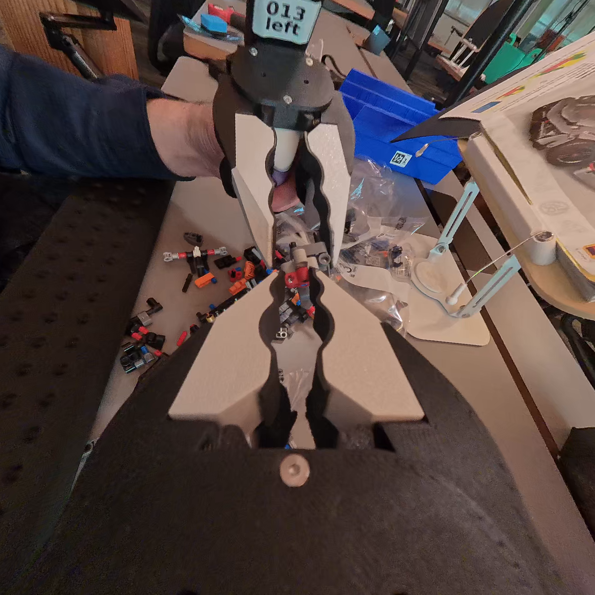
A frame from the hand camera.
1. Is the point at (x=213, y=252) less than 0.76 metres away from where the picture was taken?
yes
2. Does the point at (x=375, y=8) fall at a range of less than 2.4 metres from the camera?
no
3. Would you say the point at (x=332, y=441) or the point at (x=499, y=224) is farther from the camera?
the point at (x=499, y=224)
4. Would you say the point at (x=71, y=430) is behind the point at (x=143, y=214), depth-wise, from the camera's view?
no
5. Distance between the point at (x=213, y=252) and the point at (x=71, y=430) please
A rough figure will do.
~0.20 metres
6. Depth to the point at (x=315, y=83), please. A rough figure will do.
~0.18 metres
